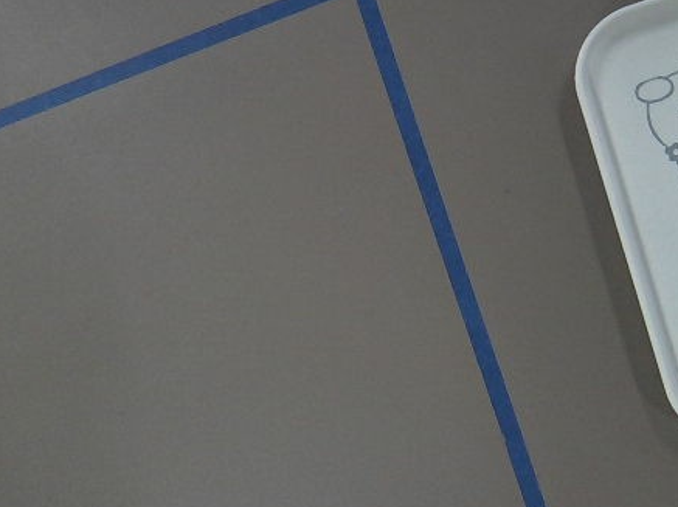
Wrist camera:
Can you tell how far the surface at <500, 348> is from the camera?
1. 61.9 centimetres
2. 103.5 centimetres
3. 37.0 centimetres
3
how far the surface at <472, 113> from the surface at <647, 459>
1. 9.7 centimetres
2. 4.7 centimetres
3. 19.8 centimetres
3
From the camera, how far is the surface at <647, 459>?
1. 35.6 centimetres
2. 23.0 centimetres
1
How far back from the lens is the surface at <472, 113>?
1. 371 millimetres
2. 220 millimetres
1
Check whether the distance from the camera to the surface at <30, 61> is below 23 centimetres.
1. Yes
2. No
2
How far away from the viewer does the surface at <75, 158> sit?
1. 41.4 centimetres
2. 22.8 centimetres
1
